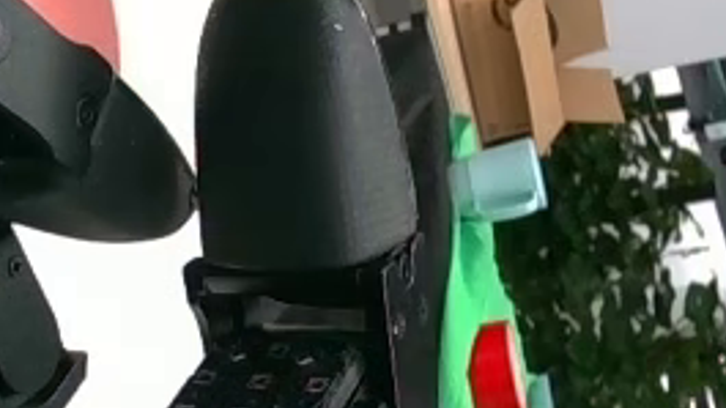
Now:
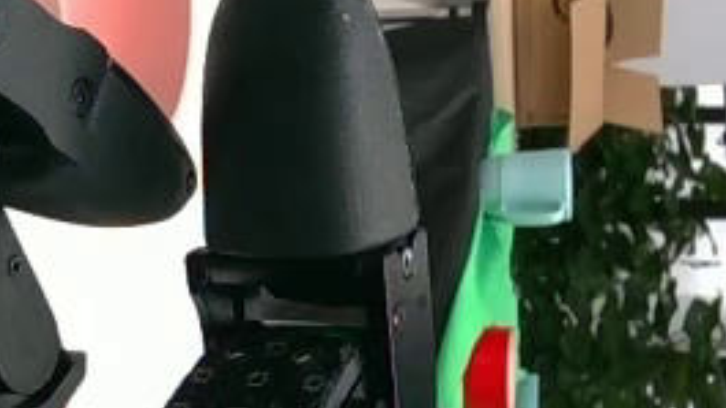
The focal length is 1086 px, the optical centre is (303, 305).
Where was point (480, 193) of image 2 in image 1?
[452, 196]
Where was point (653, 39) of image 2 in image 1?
[597, 33]
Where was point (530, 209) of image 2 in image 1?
[503, 203]
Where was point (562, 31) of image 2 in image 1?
[507, 39]
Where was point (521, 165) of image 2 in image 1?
[488, 163]
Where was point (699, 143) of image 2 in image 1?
[665, 132]
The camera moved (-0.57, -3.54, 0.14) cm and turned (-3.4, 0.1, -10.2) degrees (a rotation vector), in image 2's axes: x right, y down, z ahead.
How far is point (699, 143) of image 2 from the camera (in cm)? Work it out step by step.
In image 1: (665, 132)
Lens distortion: small
Without the rotation = (665, 132) rotated by (3.4, -0.1, 10.2) degrees = (697, 133)
Parallax in y = 133 − 143 = -10 px
Pixels from centre = 133 − 305 = -172 px
Depth = (focal length × move down − pixels from centre × move ahead) / parallax = (1086 × (-3.54) − (-172) × 0.14) / (-10) = (-3844.44 − (-24.08)) / (-10) = -3820.36 / (-10) = 382.0 cm
